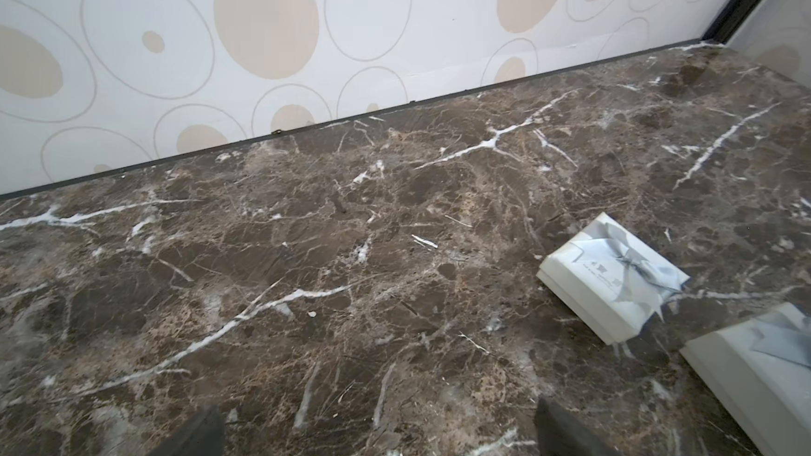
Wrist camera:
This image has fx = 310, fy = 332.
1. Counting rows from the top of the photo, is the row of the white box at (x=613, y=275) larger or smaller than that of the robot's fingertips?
smaller
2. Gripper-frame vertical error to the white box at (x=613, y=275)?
down: 3.8 cm
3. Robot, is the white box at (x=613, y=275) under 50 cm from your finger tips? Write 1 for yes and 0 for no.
1
